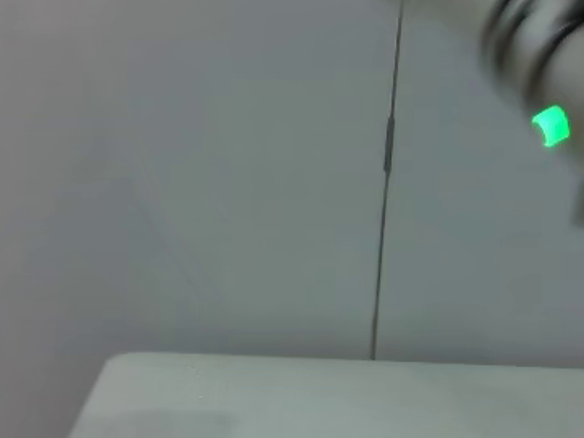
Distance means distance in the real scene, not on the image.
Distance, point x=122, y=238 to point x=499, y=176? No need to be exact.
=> Approximately 32 centimeters.
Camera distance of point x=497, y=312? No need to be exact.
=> The depth is 86 centimeters.
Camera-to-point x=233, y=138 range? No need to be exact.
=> Point x=233, y=138 sits about 82 centimeters away.
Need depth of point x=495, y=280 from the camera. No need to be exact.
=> 85 centimeters or so.
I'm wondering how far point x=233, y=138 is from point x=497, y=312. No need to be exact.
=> Just about 28 centimeters.
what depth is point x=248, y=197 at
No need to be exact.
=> It's about 83 centimeters away.
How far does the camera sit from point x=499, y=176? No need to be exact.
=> 83 centimeters from the camera.
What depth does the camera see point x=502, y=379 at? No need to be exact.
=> Somewhere near 81 centimeters.
